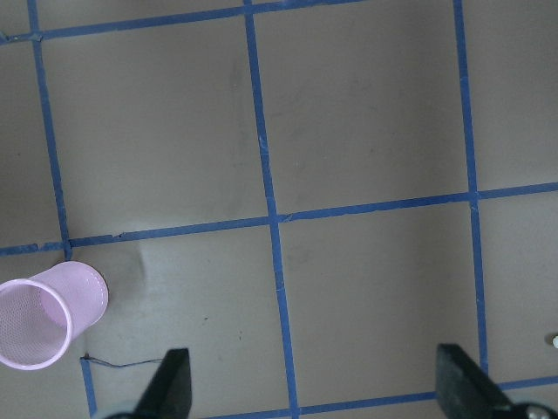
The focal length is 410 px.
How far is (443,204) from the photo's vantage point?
0.478 m

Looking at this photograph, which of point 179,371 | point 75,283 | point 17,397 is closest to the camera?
point 179,371

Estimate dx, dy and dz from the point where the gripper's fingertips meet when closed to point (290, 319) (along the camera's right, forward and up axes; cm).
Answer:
(0.0, 32.9, -7.5)

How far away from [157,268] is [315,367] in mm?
225

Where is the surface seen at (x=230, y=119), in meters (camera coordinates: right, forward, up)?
(-0.058, 0.467, 0.104)

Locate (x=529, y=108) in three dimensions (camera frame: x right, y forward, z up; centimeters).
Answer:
(28.8, 46.8, 11.7)

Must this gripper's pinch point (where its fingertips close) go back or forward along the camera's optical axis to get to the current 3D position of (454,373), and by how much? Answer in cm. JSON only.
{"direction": "back", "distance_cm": 3.2}

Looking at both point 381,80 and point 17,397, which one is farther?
point 17,397

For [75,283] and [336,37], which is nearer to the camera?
[75,283]

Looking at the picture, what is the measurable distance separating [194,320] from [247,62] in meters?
0.309

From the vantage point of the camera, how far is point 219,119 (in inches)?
18.39

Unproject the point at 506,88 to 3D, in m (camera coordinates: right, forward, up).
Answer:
(0.260, 0.465, 0.139)

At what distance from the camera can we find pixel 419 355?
1.623 feet

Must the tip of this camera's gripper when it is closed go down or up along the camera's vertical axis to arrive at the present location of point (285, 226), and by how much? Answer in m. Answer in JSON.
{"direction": "up", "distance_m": 0.038}

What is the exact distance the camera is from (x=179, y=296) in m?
0.486

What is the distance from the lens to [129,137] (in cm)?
46.9

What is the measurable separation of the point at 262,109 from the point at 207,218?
0.142 metres

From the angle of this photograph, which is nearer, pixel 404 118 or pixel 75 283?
pixel 75 283

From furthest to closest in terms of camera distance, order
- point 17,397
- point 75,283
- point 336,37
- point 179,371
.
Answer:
point 17,397
point 336,37
point 75,283
point 179,371

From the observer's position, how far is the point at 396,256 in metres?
0.483

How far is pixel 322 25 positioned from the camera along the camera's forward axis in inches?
18.02

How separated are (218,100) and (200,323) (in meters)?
0.264

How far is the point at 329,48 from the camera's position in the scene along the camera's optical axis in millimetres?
460

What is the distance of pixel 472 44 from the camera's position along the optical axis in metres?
0.461

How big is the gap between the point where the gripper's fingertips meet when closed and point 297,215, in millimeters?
322

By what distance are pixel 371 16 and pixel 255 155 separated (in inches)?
8.05

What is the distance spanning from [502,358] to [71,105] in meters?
0.595
